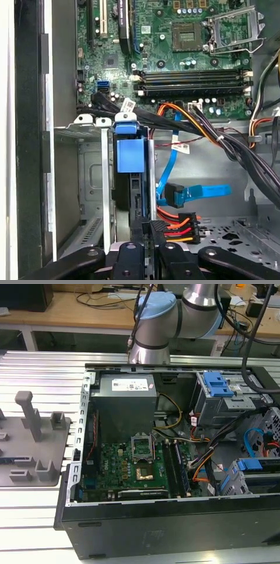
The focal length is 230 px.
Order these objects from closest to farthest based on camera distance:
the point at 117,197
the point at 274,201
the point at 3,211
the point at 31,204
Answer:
1. the point at 31,204
2. the point at 117,197
3. the point at 274,201
4. the point at 3,211

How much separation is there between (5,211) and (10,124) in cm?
13.4

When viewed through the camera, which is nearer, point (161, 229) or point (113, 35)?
point (161, 229)

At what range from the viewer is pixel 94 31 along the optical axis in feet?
1.081

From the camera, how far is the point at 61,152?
0.831 ft

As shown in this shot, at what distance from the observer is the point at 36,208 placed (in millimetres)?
166

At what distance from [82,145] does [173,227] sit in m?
0.197

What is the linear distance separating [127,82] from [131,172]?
0.582 ft

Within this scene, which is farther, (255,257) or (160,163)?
(160,163)

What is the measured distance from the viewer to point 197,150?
1.126 ft

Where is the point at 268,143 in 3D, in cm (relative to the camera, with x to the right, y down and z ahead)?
(15.1, 0.4, 27.5)

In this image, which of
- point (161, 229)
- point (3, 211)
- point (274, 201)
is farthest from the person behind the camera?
point (3, 211)

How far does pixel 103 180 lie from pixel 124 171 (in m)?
0.019

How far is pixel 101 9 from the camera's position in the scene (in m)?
0.319

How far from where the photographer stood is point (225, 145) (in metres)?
0.265

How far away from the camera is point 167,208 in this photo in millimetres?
338

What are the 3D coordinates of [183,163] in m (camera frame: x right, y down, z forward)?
(0.064, 0.035, 0.342)

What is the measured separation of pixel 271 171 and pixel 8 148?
1.165 ft

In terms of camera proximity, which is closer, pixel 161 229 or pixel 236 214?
pixel 161 229

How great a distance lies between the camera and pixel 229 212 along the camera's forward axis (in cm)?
33.8

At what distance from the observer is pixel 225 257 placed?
0.105 metres

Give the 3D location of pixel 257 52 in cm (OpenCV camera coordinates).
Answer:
(16.8, -12.4, 33.4)

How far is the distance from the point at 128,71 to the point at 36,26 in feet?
0.557
